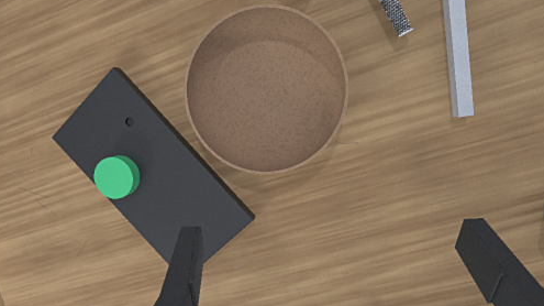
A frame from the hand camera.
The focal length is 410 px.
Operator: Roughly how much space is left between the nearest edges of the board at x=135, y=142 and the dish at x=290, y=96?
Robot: 0.7 inches
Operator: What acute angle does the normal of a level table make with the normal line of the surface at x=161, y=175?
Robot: 0 degrees
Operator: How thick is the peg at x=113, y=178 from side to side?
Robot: 1.1 inches
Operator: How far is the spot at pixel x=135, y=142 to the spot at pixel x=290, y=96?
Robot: 4.4 inches
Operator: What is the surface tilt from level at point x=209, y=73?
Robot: 50 degrees
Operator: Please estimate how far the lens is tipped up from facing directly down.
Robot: 10 degrees
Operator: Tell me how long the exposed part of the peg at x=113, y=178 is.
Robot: 0.4 inches
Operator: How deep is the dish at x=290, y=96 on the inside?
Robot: 1.0 inches
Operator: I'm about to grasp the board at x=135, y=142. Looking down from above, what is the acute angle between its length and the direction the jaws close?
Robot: 48 degrees
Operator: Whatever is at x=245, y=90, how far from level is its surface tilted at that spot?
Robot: 0 degrees
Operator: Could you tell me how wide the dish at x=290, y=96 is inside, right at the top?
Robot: 3.7 inches
